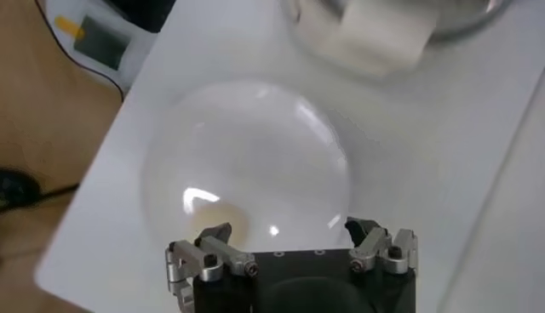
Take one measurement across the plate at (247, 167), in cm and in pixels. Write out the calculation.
True span ≈ 31.1 cm
Edges: (144, 166), (347, 166)
Span in pixels = 347 - 144 = 203 px
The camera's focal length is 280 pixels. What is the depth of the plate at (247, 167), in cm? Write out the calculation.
Distance = focal length · true span / span in pixels = 280 · 31.1 / 203 = 42.9 cm
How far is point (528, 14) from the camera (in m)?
0.479
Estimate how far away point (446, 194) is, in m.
0.470
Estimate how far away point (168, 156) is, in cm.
42.3
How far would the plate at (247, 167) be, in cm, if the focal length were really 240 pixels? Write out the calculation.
Distance = focal length · true span / span in pixels = 240 · 31.1 / 203 = 36.8 cm
